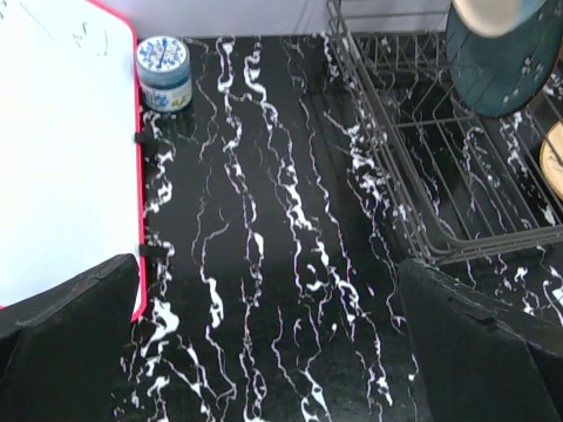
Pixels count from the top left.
Could you check if the point at column 4, row 356 is closer to the camera than 40mm?
Answer:
nope
Check: the point at column 212, row 277 nearer than 360mm to camera?
Answer:
nope
Estimate how far from the lens the point at column 273, row 416 is. Reply in plain English.
Answer:
Looks like 425mm.
Work out how far the point at column 51, row 15 is from the point at column 4, row 356. Reply in plain English.
Answer:
553mm or so.
What's the camera's distance to the point at column 194, row 386? Reply in plain English.
Answer:
Its depth is about 430mm.
